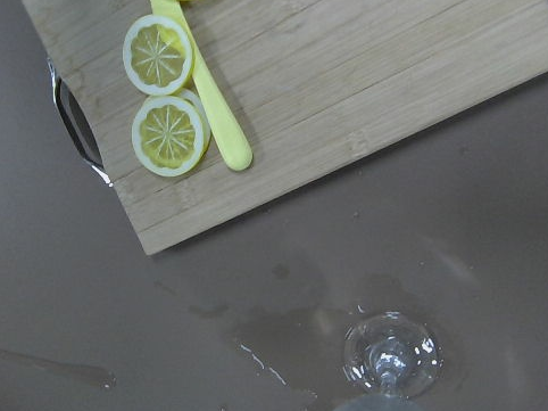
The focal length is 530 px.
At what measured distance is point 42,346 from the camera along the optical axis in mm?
475

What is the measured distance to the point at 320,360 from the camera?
1.358 ft

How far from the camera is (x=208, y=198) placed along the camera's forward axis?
395 mm

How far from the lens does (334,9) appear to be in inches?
13.84

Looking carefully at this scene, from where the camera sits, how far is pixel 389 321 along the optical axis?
395 mm

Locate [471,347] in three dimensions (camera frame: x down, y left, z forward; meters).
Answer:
(0.103, -0.143, 0.384)

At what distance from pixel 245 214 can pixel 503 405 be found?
9.28 inches

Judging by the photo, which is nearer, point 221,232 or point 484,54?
point 484,54

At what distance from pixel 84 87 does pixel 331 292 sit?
247 millimetres

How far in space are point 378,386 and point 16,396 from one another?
1.093 feet

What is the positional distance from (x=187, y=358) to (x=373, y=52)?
28.4cm

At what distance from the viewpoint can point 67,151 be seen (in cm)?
43.6

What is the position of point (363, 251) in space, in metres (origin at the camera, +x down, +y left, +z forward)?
(0.034, -0.066, 0.391)

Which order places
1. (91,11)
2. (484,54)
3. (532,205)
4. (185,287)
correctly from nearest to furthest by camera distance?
(484,54)
(532,205)
(91,11)
(185,287)

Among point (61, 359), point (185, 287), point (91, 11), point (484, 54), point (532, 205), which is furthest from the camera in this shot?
point (61, 359)

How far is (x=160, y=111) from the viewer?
1.262ft

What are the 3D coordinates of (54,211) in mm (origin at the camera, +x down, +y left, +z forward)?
(5, 188, 449)

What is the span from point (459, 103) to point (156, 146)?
216 mm

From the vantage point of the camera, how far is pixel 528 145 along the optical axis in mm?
352

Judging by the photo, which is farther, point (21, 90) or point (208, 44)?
point (21, 90)

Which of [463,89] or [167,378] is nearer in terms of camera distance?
[463,89]

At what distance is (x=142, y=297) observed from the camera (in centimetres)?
44.3

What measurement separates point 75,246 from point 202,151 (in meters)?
0.154
